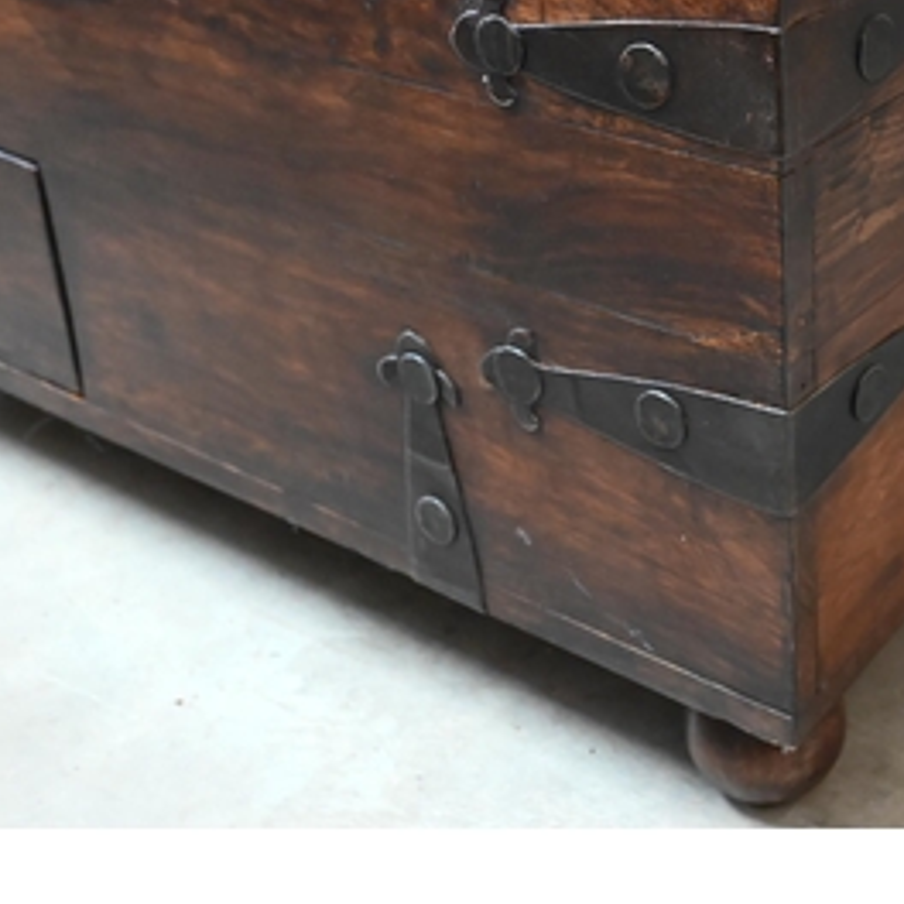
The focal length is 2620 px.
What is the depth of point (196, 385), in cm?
143.1
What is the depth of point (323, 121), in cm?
127.4
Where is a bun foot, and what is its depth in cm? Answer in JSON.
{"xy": [761, 758], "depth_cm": 126.2}
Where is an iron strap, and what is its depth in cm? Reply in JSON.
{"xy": [724, 59], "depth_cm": 111.0}
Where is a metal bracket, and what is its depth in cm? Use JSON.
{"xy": [734, 422], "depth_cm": 117.9}
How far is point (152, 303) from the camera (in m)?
1.429
